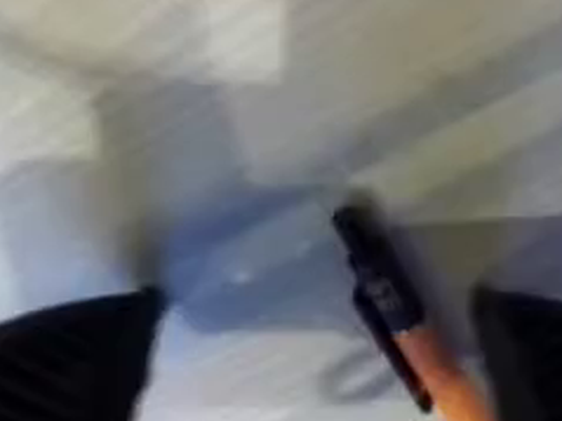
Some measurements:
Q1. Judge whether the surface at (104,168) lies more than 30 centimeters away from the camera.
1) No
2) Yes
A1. 1

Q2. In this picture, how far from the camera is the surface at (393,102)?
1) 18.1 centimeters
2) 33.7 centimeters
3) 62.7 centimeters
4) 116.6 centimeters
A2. 1

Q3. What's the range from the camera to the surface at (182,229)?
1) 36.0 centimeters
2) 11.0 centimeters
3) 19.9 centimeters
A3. 3

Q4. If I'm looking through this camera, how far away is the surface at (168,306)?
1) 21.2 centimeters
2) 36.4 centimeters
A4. 1

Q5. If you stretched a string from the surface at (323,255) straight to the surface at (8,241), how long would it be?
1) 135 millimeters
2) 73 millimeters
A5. 2

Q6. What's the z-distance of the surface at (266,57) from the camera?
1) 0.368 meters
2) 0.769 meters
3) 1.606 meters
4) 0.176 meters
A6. 4

